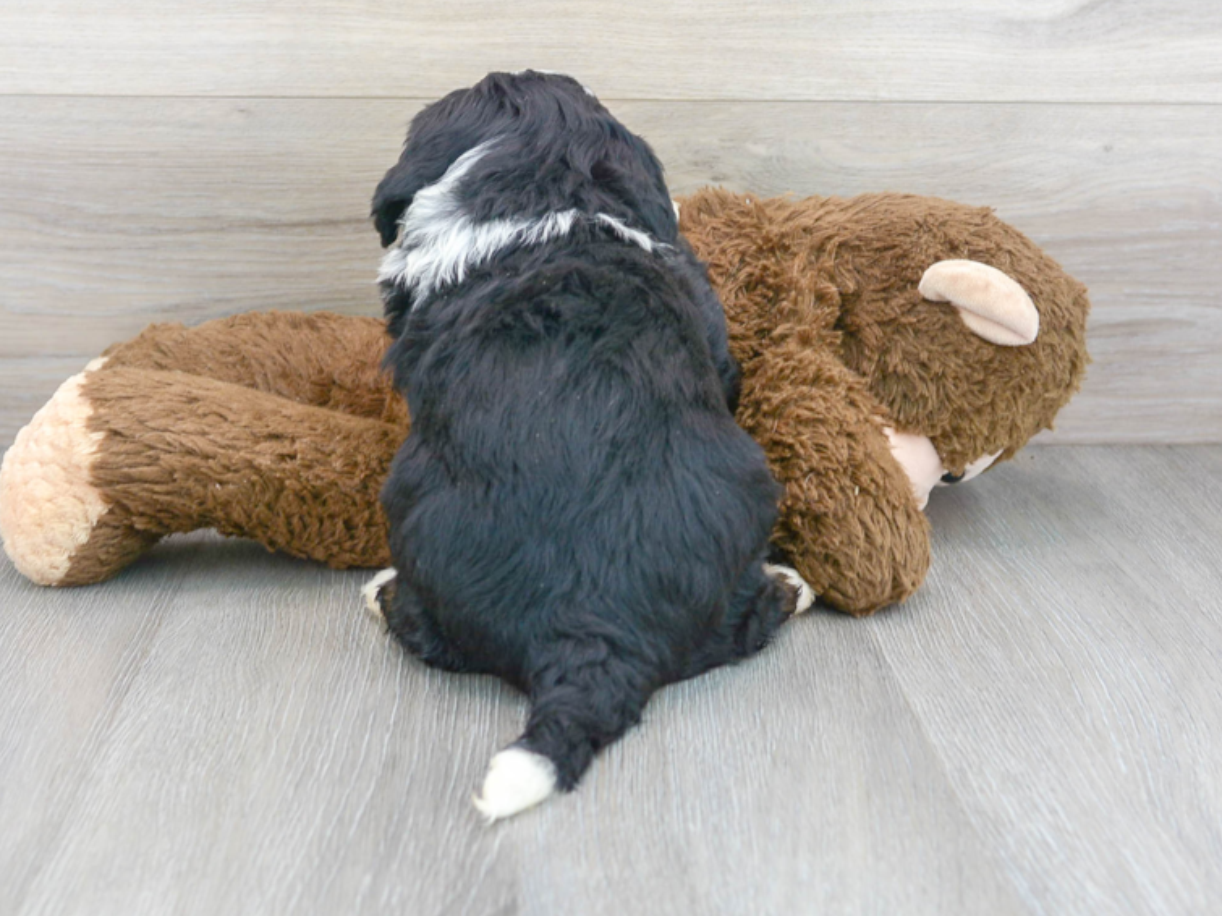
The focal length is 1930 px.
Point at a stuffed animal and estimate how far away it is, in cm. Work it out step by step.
Location: (806, 335)
Opposite edges: (5, 473), (1081, 335)
Span in the image = √((1081 - 5)² + (473 - 335)²) = 1085 px
Physical span ≈ 47.5 cm
Depth = focal length · physical span / span in the image = 1930 · 47.5 / 1085 = 84.5 cm
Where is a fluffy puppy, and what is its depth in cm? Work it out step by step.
Location: (564, 428)
Opposite edges: (512, 78), (602, 745)
Span in the image = √((602 - 512)² + (745 - 78)²) = 673 px
Physical span ≈ 26.1 cm
Depth = focal length · physical span / span in the image = 1930 · 26.1 / 673 = 74.8 cm
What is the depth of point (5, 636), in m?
0.798
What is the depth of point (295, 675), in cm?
76.9
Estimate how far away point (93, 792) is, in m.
0.692
